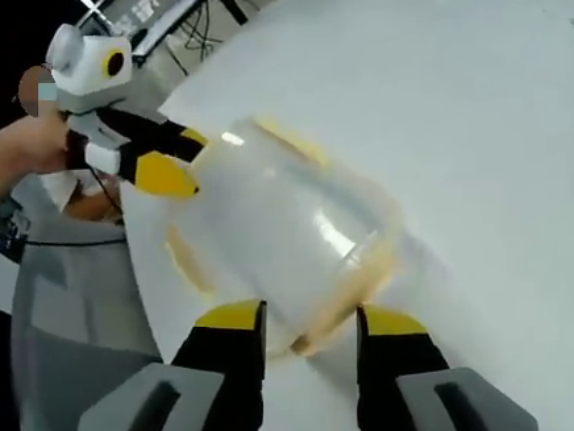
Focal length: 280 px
Quick one: depth of the spot at pixel 203,295 (inches)? Leave out the unit. 10.4
Would the spot at pixel 103,284 be farther from the viewpoint than the spot at pixel 200,117? (Y/N) N
Which is closer: the spot at pixel 365,36, the spot at pixel 385,139? spot at pixel 385,139
Compute the depth of the spot at pixel 150,16 in camera coordinates. Use inches. Leave out the unit. 150.4
How far back from the lens is the spot at pixel 515,85 (inches)? Leave out the unit. 6.7
